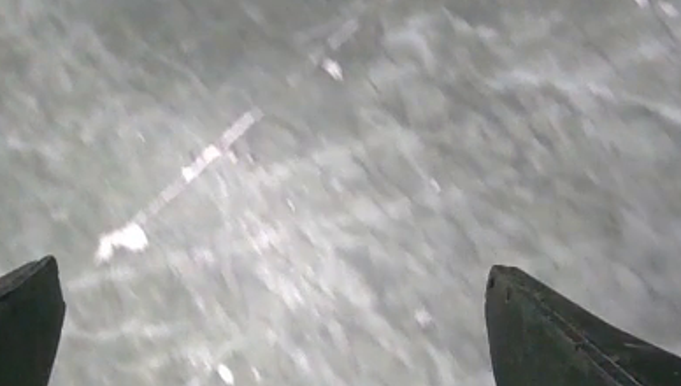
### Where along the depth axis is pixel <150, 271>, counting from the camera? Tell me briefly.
The camera is 14.1 inches from pixel <150, 271>.

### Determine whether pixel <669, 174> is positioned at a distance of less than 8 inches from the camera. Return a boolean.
false

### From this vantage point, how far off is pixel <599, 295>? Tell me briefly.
11.1 inches, roughly.

